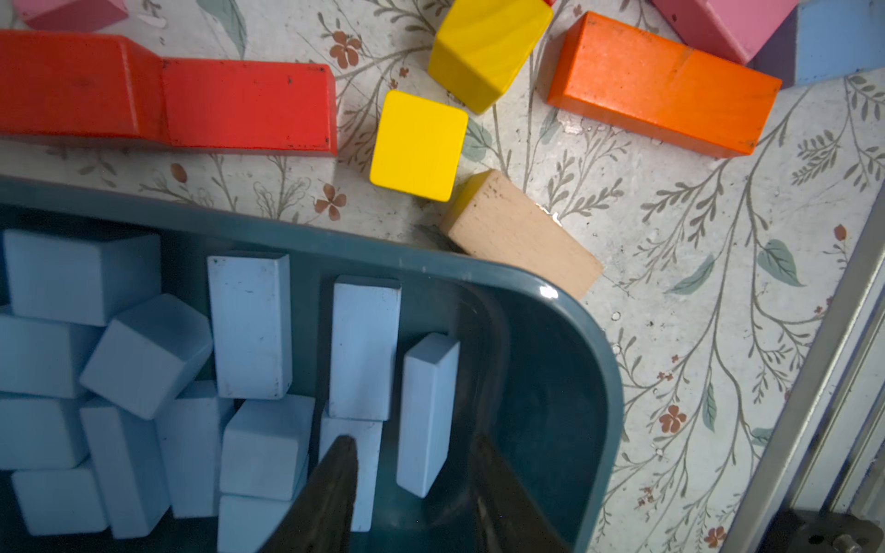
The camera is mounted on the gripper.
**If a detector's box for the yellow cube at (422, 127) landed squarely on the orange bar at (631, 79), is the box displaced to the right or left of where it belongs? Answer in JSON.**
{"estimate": "right"}

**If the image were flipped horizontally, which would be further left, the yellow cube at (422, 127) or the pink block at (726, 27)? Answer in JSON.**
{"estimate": "the pink block"}

